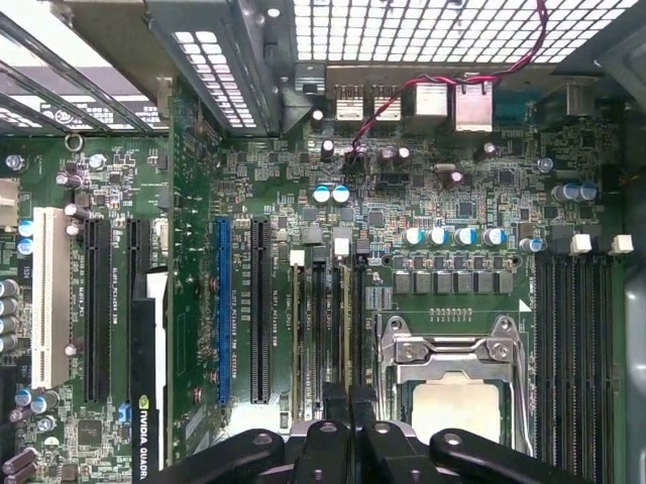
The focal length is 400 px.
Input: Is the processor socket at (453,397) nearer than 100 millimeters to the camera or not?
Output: No.
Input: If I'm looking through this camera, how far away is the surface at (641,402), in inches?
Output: 7.8 inches.
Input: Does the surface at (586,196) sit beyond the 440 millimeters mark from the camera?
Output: No.
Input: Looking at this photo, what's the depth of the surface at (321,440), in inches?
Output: 4.1 inches.
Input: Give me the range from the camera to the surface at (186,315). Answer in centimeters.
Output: 14.4 centimeters.
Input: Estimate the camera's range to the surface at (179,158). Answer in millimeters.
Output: 137 millimeters.
